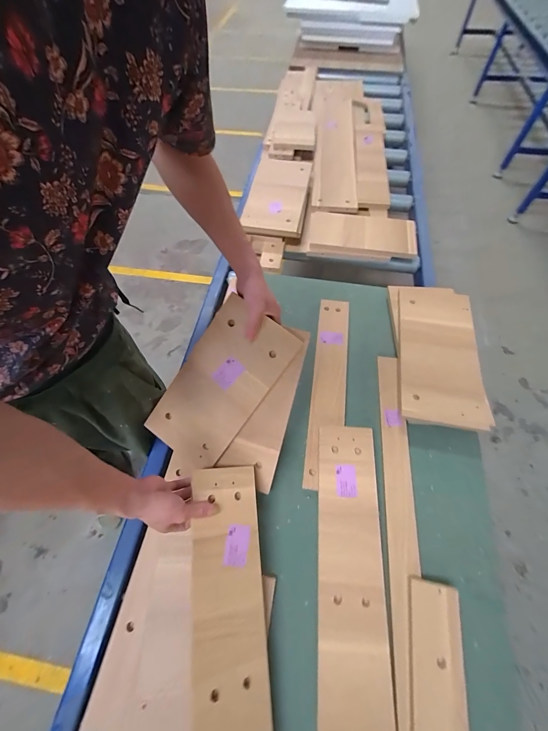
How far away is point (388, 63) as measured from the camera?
165.0 cm

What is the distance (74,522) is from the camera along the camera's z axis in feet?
3.67

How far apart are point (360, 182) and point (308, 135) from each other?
1.156 feet

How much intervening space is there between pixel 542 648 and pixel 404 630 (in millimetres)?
940

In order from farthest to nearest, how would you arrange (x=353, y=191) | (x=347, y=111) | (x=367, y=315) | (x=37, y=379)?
(x=347, y=111)
(x=353, y=191)
(x=367, y=315)
(x=37, y=379)

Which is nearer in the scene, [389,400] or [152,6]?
[152,6]

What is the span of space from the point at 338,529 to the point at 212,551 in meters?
0.23

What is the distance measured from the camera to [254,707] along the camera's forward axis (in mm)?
433

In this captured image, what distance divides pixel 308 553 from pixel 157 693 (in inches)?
11.79

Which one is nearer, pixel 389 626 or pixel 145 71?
pixel 145 71

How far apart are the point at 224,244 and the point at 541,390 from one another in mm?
1574

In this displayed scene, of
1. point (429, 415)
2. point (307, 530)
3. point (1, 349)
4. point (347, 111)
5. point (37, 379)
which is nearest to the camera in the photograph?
point (1, 349)

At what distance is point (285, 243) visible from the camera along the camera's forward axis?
37.92 inches

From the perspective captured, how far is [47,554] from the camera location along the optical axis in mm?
1071

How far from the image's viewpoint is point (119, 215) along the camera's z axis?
0.878ft

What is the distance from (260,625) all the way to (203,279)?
1.55 meters

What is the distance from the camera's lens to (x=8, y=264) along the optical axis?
200 mm

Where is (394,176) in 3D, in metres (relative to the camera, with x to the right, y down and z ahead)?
(0.507, -0.797, 1.248)

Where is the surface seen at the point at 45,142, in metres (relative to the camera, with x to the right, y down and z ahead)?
(-0.137, -0.133, 0.178)

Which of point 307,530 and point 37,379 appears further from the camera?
point 307,530

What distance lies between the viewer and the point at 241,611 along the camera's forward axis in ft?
1.54

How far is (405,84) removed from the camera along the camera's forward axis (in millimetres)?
1560

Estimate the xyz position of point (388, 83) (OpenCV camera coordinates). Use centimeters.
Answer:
(62.6, -153.7, 161.5)
